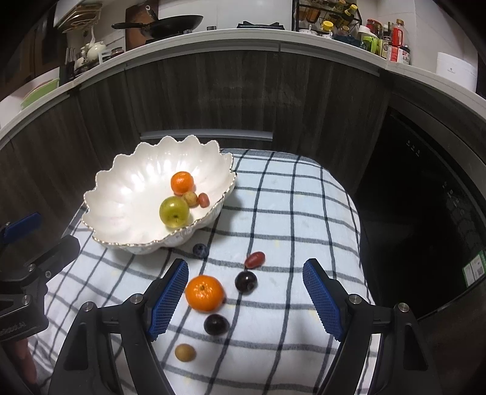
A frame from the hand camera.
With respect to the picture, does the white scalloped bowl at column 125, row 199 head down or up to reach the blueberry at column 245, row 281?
down
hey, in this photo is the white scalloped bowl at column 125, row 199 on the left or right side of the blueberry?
left
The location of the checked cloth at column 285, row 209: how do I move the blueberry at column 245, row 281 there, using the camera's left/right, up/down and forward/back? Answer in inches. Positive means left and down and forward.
-3, -3, 4
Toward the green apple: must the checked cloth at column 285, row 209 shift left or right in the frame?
left
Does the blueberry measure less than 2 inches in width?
Yes
